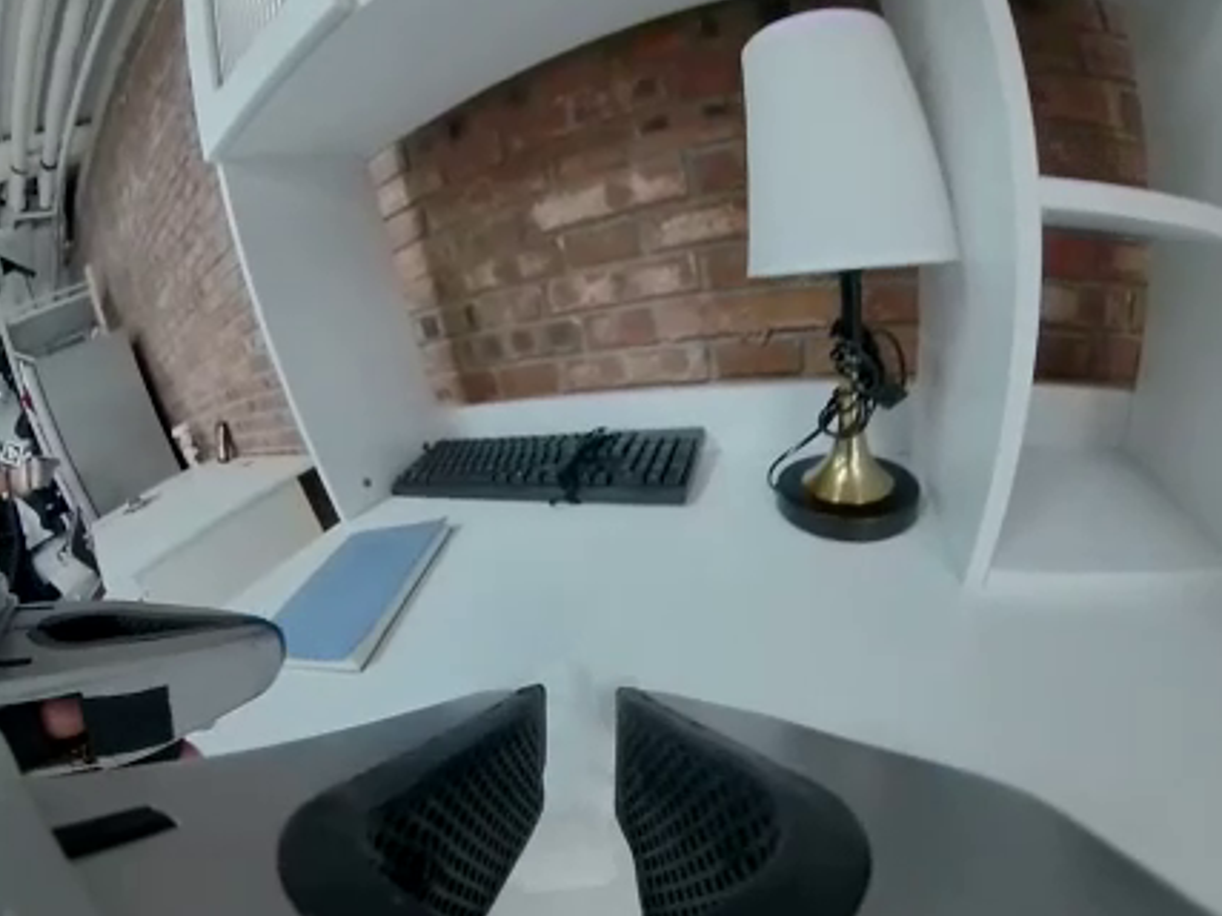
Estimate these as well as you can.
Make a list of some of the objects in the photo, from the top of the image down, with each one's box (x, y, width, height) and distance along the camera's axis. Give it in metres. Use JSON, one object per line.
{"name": "white shade table lamp", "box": [741, 9, 215, 532], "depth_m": 0.203}
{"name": "black keyboard", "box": [392, 429, 312, 75], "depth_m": 0.488}
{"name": "blue notebook", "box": [275, 521, 174, 152], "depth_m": 0.374}

